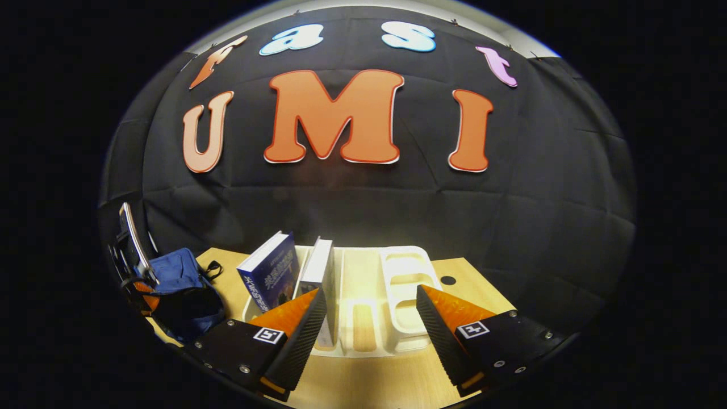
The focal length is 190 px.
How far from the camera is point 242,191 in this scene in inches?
18.77

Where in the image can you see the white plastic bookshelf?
(397, 318)

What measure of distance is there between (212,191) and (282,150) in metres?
0.334

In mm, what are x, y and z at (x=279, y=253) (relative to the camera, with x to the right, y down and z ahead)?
(-160, 93, 305)

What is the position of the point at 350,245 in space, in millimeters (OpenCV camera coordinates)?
(-45, 133, 574)

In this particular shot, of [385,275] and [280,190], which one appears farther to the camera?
[280,190]

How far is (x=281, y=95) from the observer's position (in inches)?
14.55

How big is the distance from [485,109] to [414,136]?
306 millimetres

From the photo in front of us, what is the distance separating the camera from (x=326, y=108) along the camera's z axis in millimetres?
397

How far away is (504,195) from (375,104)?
560 mm

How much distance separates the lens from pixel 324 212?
523mm

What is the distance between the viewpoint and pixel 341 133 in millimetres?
427

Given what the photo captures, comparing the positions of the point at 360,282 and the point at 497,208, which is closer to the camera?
the point at 360,282

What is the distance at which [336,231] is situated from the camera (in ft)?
1.804

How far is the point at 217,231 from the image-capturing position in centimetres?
55.1

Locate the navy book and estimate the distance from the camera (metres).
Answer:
(270, 278), 0.260 metres

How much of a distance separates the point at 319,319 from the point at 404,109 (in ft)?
1.709

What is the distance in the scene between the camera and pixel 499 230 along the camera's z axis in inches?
22.64

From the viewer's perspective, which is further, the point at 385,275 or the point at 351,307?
the point at 351,307
